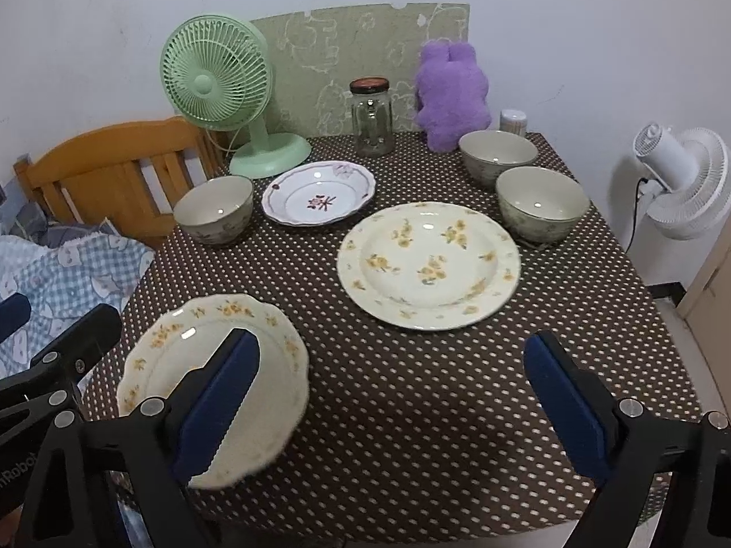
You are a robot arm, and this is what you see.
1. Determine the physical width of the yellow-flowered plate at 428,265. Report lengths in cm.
Maybe 20.0 cm.
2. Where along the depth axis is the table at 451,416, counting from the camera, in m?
Around 0.273 m.
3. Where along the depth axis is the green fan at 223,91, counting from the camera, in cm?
Approximately 46.4 cm.
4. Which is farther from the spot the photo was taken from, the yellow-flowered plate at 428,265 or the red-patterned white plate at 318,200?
the red-patterned white plate
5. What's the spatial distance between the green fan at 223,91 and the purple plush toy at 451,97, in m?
My estimate is 0.386 m.
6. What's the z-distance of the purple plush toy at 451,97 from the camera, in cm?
Its depth is about 58.8 cm.
